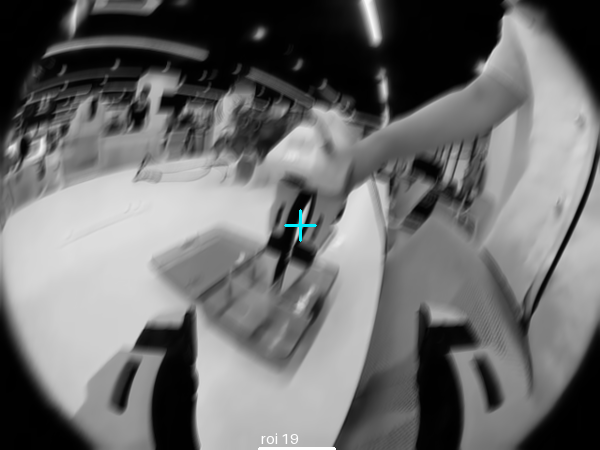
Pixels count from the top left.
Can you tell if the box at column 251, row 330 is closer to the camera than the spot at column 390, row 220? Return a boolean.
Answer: True
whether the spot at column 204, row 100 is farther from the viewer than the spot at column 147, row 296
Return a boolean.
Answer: True
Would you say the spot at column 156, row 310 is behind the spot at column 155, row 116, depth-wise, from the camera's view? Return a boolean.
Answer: False
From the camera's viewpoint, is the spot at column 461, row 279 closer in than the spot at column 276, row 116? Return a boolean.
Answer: True
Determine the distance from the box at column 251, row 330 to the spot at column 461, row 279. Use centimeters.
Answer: Looks like 28.0 cm.
